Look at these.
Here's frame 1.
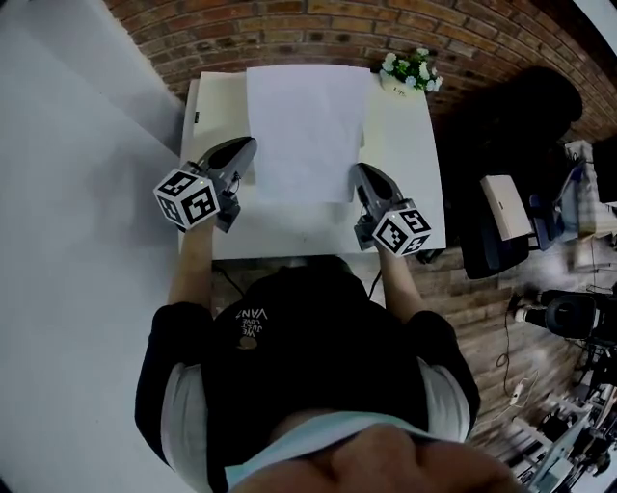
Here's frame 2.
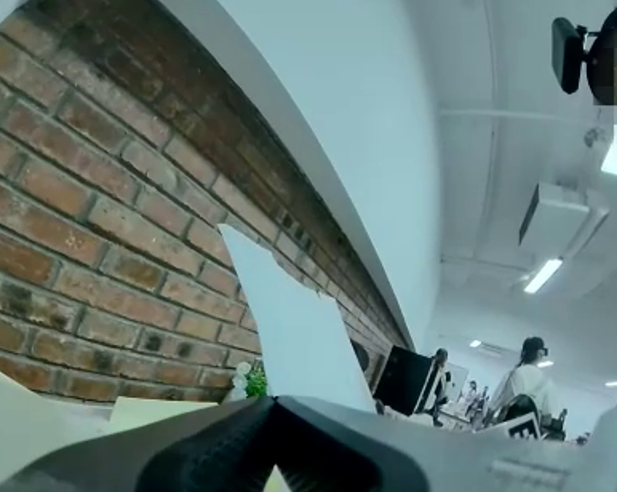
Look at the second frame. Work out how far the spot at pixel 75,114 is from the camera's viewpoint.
~24.1 cm
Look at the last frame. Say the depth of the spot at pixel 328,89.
~51.4 cm
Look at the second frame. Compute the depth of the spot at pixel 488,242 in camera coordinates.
~290.7 cm
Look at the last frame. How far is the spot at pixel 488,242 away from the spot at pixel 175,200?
~361.6 cm
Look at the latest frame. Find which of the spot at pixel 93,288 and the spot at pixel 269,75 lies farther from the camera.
The spot at pixel 269,75
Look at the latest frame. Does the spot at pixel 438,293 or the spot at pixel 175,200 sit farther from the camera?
The spot at pixel 438,293
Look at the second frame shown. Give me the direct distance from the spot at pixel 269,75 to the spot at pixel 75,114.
~32.2 cm
